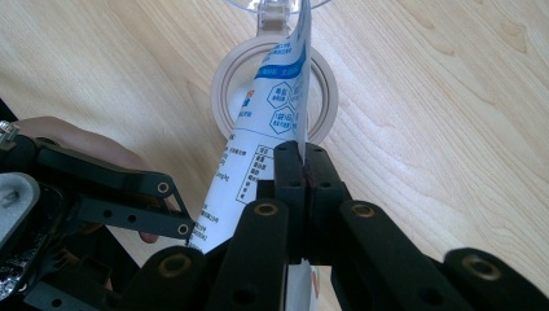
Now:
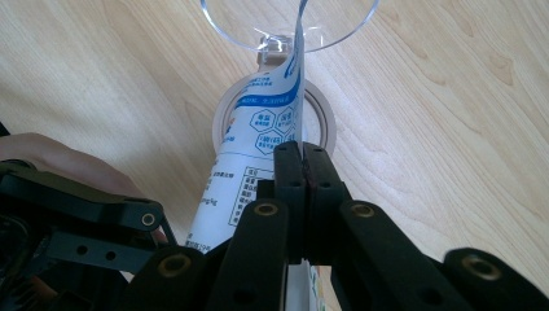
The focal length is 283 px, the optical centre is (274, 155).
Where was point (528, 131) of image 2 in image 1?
[546, 100]
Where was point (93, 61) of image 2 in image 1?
[96, 44]
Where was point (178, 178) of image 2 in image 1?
[182, 158]
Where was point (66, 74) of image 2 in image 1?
[70, 58]
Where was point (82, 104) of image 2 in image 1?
[86, 87]
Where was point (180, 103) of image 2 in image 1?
[182, 82]
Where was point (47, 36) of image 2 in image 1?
[50, 22]
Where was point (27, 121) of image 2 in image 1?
[34, 105]
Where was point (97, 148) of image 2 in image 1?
[102, 130]
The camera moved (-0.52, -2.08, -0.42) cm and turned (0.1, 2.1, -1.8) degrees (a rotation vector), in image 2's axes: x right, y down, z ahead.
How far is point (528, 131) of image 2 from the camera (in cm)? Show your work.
Match in image 1: (546, 100)
Lens distortion: small
With the camera's turn undone = (546, 100) rotated by (-0.1, -2.1, 1.8) degrees = (528, 110)
Parallax in y = 110 - 131 = -21 px
Pixels from centre = 110 - 155 = -45 px
Depth = (focal length * move down - pixels from centre * move ahead) / parallax = (283 * (-2.08) - (-45) * (-0.42)) / (-21) = (-588.64 - 18.9) / (-21) = -607.54 / (-21) = 28.9 cm
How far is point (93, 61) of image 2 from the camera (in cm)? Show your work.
Match in image 1: (96, 44)
Lens distortion: small
With the camera's turn undone = (96, 44) rotated by (-0.1, -2.1, 1.8) degrees = (85, 36)
Parallax in y = 36 - 61 = -25 px
Pixels from centre = 36 - 155 = -119 px
Depth = (focal length * move down - pixels from centre * move ahead) / parallax = (283 * (-2.08) - (-119) * (-0.42)) / (-25) = (-588.64 - 49.98) / (-25) = -638.62 / (-25) = 25.5 cm
